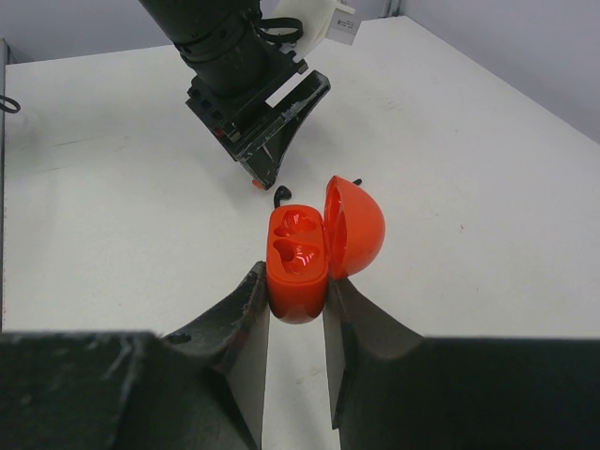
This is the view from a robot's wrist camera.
Measured from the camera, the spot at <141, 108> is 46.3 cm away.
Measured from the camera, the spot at <581, 177> is 44.4 cm away.
Measured from the camera, the spot at <208, 154> is 41.7 cm away.
Measured from the camera, the spot at <366, 30> is 66.8 cm away.
Measured from the camera, the spot at <217, 95> is 29.5 cm away.
Measured from the camera, the spot at <291, 150> is 43.2 cm away.
The Euclidean distance from the spot at <217, 95> to the spot at <291, 150> measures 14.9 cm.
Along the camera's viewing axis, the spot at <167, 111> is 46.3 cm out.
